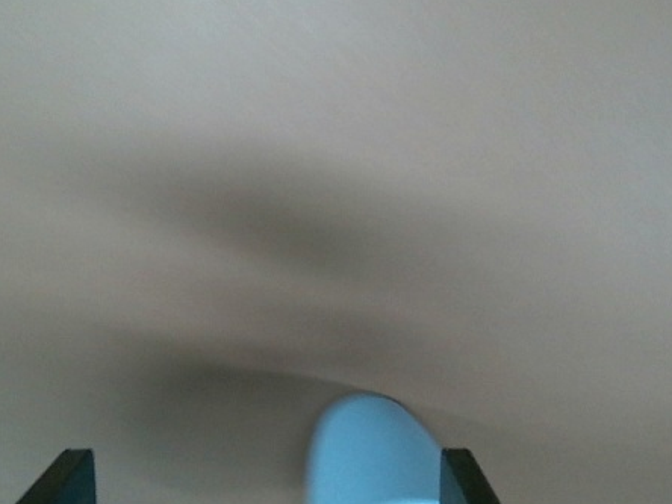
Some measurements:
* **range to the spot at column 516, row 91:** 29.3 cm
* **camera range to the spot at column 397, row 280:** 31.4 cm
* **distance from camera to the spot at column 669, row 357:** 34.7 cm
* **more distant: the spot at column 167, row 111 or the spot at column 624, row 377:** the spot at column 624, row 377
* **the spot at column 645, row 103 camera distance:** 30.2 cm
